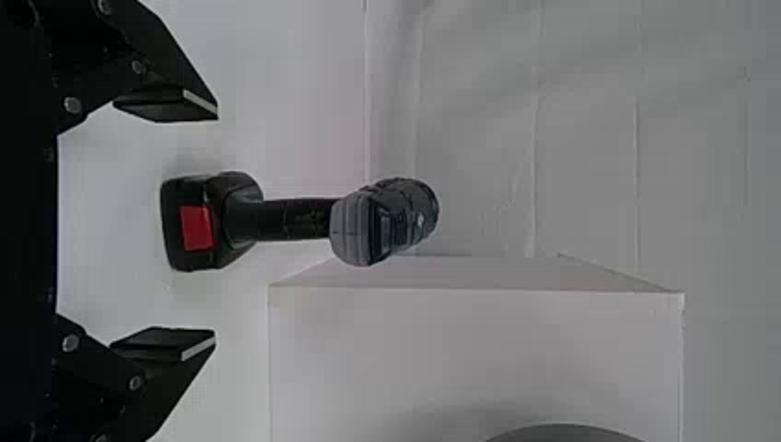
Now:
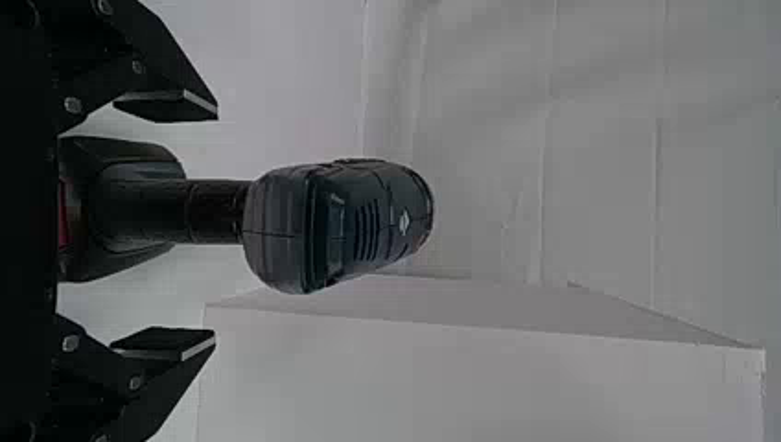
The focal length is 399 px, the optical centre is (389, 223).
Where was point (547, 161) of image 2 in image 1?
[537, 147]
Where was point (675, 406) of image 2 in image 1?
[621, 338]
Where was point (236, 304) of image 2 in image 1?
[291, 284]
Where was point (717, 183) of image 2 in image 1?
[691, 159]
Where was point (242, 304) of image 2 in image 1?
[295, 284]
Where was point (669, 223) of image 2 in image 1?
[649, 198]
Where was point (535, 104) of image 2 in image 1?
[524, 95]
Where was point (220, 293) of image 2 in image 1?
[277, 277]
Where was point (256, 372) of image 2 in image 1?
[312, 333]
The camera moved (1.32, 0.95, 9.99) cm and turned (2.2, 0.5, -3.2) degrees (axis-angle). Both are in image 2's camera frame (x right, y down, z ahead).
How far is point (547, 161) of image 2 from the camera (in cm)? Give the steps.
Same point in image 1: (537, 147)
Lens distortion: small
Without the rotation = (537, 147) rotated by (-2.2, -0.5, 3.2) degrees = (536, 171)
Shift in x = 536 - 547 = -11 px
Pixels from centre = 536 - 389 = 147 px
Depth = (focal length * move right - pixels from centre * move ahead) / shift = (399 * 1.32 - 147 * 9.99) / (-11) = (526.68 - 1468.53) / (-11) = -941.85 / (-11) = 85.6 cm
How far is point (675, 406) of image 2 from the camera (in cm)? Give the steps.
Same point in image 1: (621, 338)
Lens distortion: small
Without the rotation = (621, 338) rotated by (-2.2, -0.5, 3.2) degrees = (612, 367)
Shift in x = 612 - 675 = -63 px
Pixels from centre = 612 - 389 = 223 px
Depth = (focal length * move right - pixels from centre * move ahead) / shift = (399 * 1.32 - 223 * 9.99) / (-63) = (526.68 - 2227.77) / (-63) = -1701.09 / (-63) = 27.0 cm
